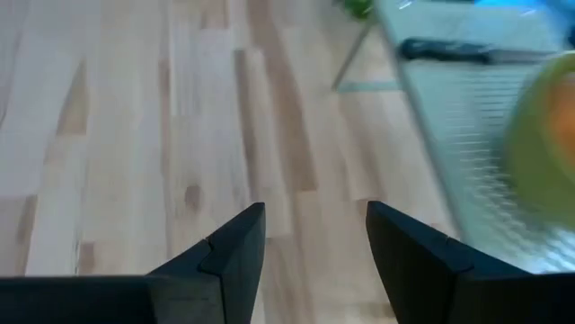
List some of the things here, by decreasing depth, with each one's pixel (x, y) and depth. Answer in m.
- black handled knife: [411, 48]; 0.270 m
- green bowl: [542, 175]; 0.179 m

